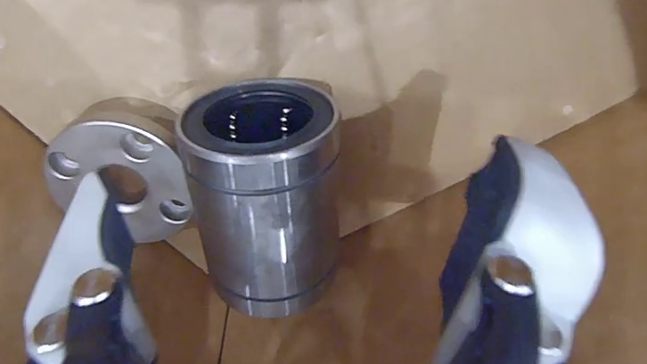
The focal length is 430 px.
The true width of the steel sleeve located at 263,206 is 4.3 cm.
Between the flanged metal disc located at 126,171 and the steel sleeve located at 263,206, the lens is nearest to the steel sleeve.
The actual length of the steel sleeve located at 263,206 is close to 7.9 cm.
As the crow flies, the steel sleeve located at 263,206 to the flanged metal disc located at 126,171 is 6.4 cm.
